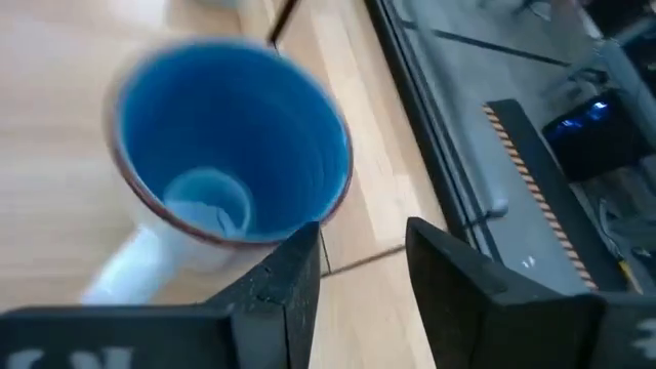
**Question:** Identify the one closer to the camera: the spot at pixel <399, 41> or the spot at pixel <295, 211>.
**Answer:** The spot at pixel <295, 211>

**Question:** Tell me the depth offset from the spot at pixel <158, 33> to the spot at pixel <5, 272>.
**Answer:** Approximately -159 millimeters

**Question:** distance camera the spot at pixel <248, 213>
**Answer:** Approximately 184 millimeters

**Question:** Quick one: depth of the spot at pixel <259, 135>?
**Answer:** Approximately 166 millimeters

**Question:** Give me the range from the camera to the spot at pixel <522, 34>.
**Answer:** Approximately 3758 millimeters

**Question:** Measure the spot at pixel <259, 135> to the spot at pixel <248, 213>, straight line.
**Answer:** Approximately 45 millimeters

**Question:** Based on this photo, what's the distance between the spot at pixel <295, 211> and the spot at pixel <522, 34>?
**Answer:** Approximately 4562 millimeters

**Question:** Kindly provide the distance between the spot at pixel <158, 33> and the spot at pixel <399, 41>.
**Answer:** Approximately 306 millimeters

